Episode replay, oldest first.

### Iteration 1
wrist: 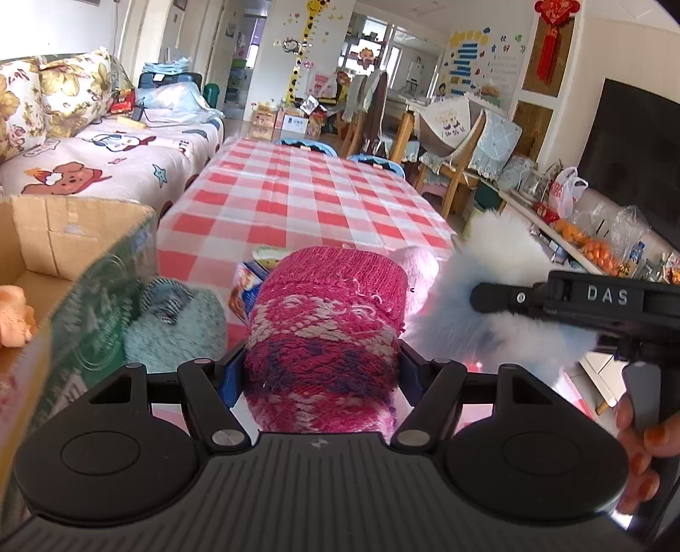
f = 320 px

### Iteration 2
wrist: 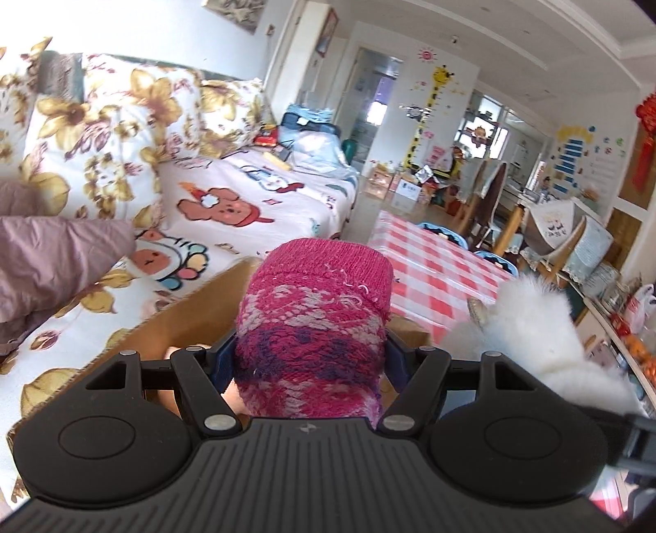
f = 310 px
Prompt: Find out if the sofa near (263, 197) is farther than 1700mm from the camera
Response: No.

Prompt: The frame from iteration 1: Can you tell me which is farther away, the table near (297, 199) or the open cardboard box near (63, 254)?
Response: table

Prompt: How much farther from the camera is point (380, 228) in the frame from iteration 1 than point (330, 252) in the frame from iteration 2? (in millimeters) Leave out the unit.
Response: 442

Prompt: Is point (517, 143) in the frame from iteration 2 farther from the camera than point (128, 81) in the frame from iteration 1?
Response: Yes.

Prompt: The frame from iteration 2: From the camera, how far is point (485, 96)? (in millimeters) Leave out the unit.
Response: 3817

